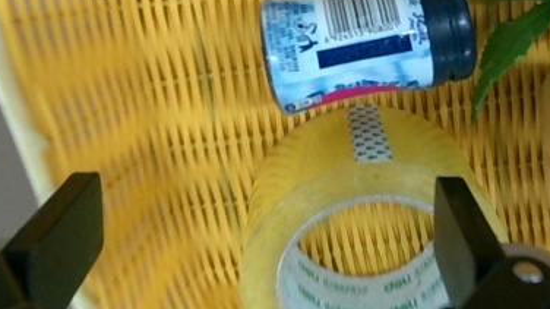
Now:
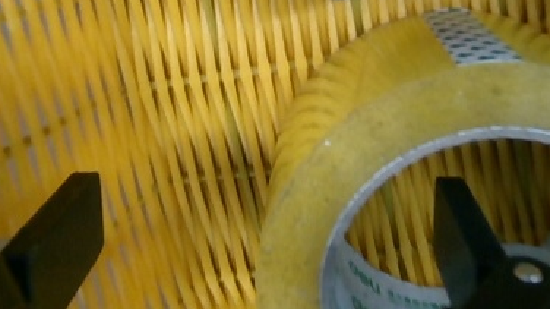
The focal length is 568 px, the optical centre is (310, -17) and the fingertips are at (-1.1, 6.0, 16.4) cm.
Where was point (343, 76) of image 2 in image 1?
[293, 155]
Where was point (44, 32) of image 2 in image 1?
[107, 123]
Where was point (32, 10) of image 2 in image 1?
[100, 111]
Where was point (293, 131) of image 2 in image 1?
[263, 185]
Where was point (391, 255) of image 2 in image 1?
[327, 255]
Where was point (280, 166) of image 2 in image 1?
[254, 203]
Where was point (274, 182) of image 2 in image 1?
[251, 215]
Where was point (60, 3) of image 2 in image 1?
[115, 102]
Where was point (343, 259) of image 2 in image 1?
[294, 261]
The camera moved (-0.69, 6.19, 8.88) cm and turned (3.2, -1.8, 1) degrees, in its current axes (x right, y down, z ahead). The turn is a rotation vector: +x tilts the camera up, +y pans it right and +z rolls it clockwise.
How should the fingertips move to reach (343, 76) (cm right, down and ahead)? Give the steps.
Match in image 1: (293, 155)
Lens distortion: small
Without the rotation = (293, 155) rotated by (-3.2, 1.8, -1) degrees = (314, 190)
Shift in y = 190 - 76 = 114 px
Pixels from centre = 190 - (-17) = 207 px
Depth = (focal length * move down - pixels from centre * move ahead) / shift = (568 * 6.19 - 207 * 8.88) / 114 = (3515.92 - 1838.16) / 114 = 1677.76 / 114 = 14.7 cm
Right of the camera = (x - centre x) * depth / focal length = (343 - 310) * 14.7 / 568 = 0.9 cm
Down from the camera = (y - centre y) * depth / focal length = (76 - (-17)) * 14.7 / 568 = 2.4 cm
Offset = (right, down, depth) - fingertips = (0.9, 2.4, 14.7) - (-1.1, 6.0, 16.4) = (2.0, -3.6, -1.7) cm
Would closing now pinch that exact spot? no
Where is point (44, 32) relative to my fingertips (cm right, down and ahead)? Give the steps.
Match in image 1: (107, 123)
Lens distortion: small
Without the rotation = (107, 123) rotated by (-3.2, 1.8, -1) degrees = (127, 159)
Shift in y = 159 - 32 = 127 px
Pixels from centre = 159 - (-17) = 176 px
Depth = (focal length * move down - pixels from centre * move ahead) / shift = (568 * 6.19 - 176 * 8.88) / 127 = (3515.92 - 1562.88) / 127 = 1953.04 / 127 = 15.4 cm
Right of the camera = (x - centre x) * depth / focal length = (44 - 310) * 15.4 / 568 = -7.2 cm
Down from the camera = (y - centre y) * depth / focal length = (32 - (-17)) * 15.4 / 568 = 1.3 cm
Offset = (right, down, depth) - fingertips = (-7.2, 1.3, 15.4) - (-1.1, 6.0, 16.4) = (-6.1, -4.7, -1.0) cm
Would closing now pinch that exact spot? no
